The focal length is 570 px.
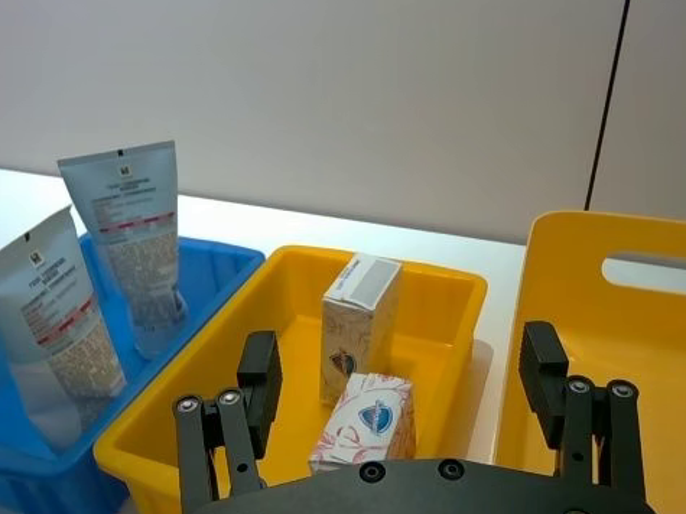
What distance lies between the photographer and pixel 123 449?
12.80 inches

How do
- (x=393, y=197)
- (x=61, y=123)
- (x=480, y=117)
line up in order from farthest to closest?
(x=61, y=123) → (x=393, y=197) → (x=480, y=117)

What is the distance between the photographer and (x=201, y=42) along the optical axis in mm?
609

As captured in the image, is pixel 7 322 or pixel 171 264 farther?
pixel 171 264

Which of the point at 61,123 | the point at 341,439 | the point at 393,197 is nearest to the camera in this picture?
the point at 341,439

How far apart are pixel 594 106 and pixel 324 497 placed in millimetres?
461

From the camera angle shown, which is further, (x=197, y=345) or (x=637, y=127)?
(x=637, y=127)

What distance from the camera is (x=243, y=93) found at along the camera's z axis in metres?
0.622

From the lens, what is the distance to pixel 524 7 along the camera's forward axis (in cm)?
46.6

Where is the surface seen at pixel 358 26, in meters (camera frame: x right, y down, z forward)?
(0.015, -0.214, 0.533)

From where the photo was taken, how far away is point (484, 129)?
1.742 feet

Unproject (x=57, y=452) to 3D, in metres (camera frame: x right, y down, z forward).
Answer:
(-0.182, 0.125, 0.366)

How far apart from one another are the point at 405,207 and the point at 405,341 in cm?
19.3

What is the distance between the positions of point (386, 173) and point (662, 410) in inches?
13.64

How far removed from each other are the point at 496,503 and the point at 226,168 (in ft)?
2.044

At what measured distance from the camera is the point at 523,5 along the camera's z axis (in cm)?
46.5

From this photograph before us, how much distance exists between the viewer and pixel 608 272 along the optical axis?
0.532 meters

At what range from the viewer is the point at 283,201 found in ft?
2.236

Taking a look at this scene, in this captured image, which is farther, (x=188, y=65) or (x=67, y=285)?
(x=188, y=65)

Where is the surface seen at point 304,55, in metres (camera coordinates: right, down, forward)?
(-0.038, -0.199, 0.570)

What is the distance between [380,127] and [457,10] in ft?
0.439

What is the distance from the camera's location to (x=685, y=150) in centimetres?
46.4

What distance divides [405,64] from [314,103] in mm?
109
